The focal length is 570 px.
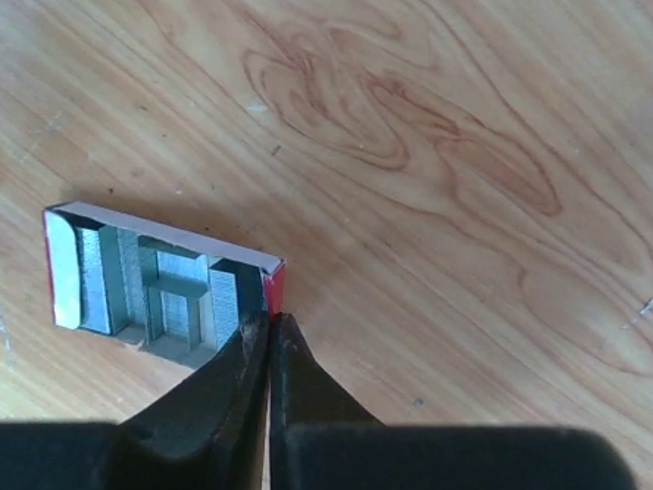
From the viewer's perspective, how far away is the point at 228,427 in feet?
0.25

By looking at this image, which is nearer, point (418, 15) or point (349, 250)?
point (418, 15)

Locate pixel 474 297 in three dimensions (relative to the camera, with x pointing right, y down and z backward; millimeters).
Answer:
(38, 14, -151)

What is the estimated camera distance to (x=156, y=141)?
150 mm

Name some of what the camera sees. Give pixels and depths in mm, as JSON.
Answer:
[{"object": "small open cardboard tray", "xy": [65, 287], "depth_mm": 160}]

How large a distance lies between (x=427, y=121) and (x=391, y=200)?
0.02m

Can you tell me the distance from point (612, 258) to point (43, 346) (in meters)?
0.17

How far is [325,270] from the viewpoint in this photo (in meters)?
0.16

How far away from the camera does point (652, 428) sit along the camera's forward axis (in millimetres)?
157

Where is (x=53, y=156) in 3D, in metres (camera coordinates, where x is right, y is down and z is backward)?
(-0.077, -0.025, -0.157)

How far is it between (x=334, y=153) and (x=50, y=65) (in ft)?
0.26

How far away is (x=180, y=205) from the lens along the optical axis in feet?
0.51

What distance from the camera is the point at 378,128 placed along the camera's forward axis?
13.8cm

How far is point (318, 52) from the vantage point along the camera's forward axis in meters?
0.13

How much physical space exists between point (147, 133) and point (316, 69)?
0.05 meters

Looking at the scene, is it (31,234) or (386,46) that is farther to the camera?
(31,234)

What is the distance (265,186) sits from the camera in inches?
5.87
